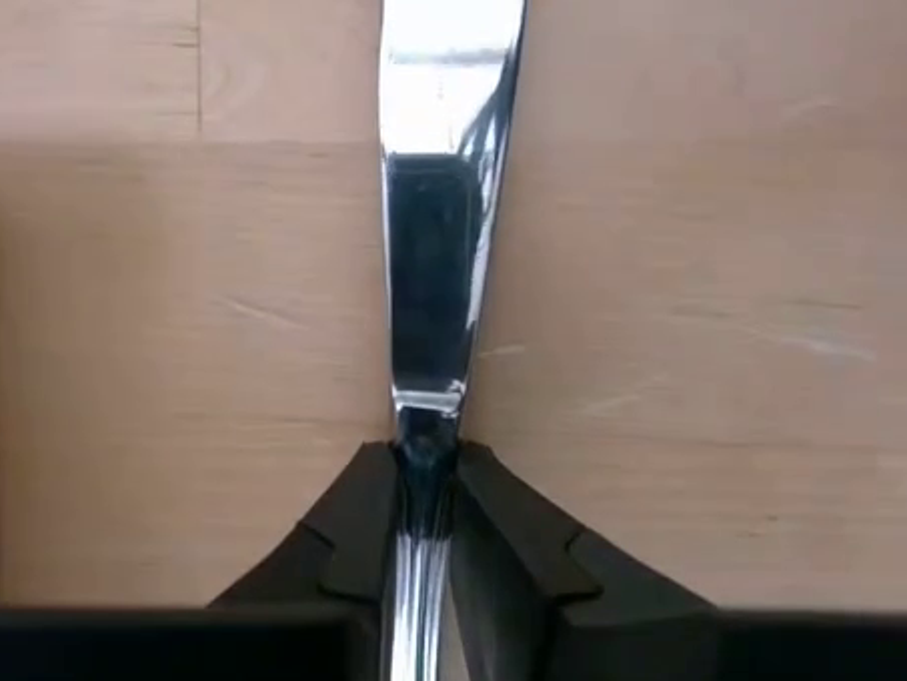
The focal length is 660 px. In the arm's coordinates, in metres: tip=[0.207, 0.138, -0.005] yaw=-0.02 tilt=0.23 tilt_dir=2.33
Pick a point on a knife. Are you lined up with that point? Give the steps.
Knife: pixel (435, 221)
Spot straight below the gripper: (425, 460)
Gap right in the image: about 0.001 m
Gap up in the image: about 0.041 m
Image right, in the arm's axes = (cos(yaw), sin(yaw)) = (cos(-0.02), sin(-0.02)) = (1.000, -0.020)
Image up, in the arm's axes = (-sin(yaw), cos(yaw)) = (0.020, 1.000)
Move = gap right * image right + gap up * image up = 0.001 * (1.000, -0.020) + 0.041 * (0.020, 1.000) = (0.002, 0.041) m
Goal = tip + move = (0.207, 0.138) + (0.002, 0.041) = (0.209, 0.179) m
Distance to move = sqrt(0.002^2 + 0.041^2) = 0.041 m
Lined up (within 0.02 m)? 0.041 >= 0.02, so no
